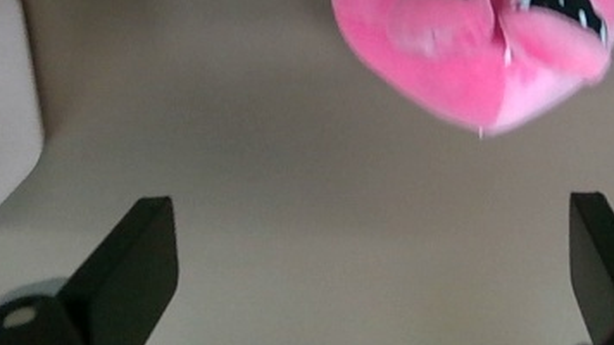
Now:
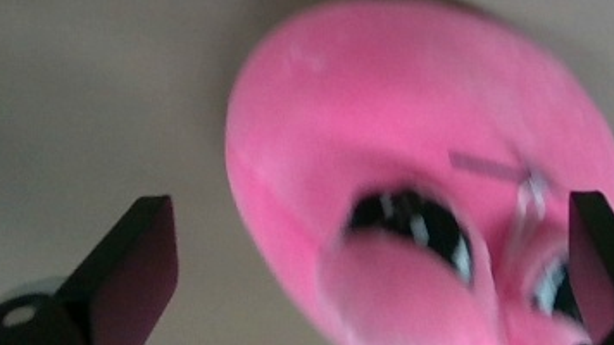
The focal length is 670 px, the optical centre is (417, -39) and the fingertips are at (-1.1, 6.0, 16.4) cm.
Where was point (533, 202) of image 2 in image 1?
out of view
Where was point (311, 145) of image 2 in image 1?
out of view
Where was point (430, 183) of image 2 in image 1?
out of view
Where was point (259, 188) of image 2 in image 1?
[356, 23]
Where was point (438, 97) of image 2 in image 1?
out of view
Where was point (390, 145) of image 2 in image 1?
out of view
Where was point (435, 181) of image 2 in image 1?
out of view
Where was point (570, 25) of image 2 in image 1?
out of view
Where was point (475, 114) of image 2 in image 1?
out of view
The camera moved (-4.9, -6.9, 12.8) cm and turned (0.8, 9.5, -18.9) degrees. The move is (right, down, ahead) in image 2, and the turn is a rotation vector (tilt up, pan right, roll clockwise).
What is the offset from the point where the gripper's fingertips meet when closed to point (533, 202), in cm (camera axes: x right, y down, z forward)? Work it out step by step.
In image 1: out of view, so can't triangulate
Depth ≈ 22.9 cm
Right of the camera = (x − centre x) × depth ÷ focal length = (533 − 417) × 22.9 ÷ 670 = 4.0 cm
Down from the camera = (y − centre y) × depth ÷ focal length = (202 − (-39)) × 22.9 ÷ 670 = 8.2 cm
From the fingertips = (right, down, depth) − fingertips = (4.0, 8.2, 22.9) − (-1.1, 6.0, 16.4) = (5.1, 2.2, 6.5) cm
Between the fingers? no
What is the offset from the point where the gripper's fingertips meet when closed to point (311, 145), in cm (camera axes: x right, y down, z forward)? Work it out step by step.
In image 1: out of view, so can't triangulate
Depth ≈ 23.6 cm
Right of the camera = (x − centre x) × depth ÷ focal length = (311 − 417) × 23.6 ÷ 670 = -3.7 cm
Down from the camera = (y − centre y) × depth ÷ focal length = (145 − (-39)) × 23.6 ÷ 670 = 6.5 cm
From the fingertips = (right, down, depth) − fingertips = (-3.7, 6.5, 23.6) − (-1.1, 6.0, 16.4) = (-2.6, 0.5, 7.2) cm
Between the fingers? no
